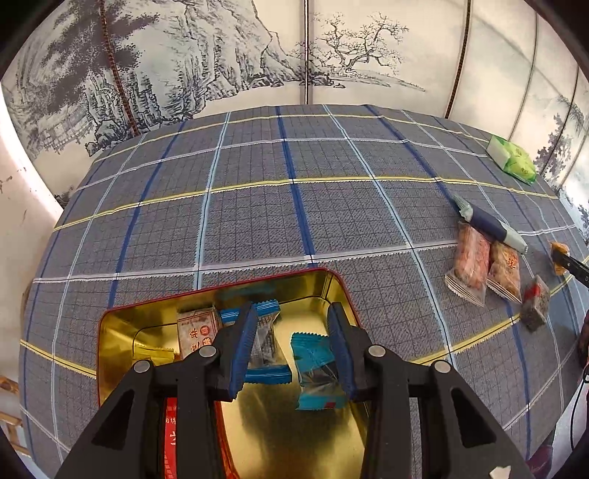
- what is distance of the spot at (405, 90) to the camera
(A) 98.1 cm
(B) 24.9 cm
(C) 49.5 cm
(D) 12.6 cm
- (C)
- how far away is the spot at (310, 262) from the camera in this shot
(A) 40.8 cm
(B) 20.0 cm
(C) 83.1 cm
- (B)
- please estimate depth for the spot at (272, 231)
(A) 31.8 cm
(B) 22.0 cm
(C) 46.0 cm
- (B)
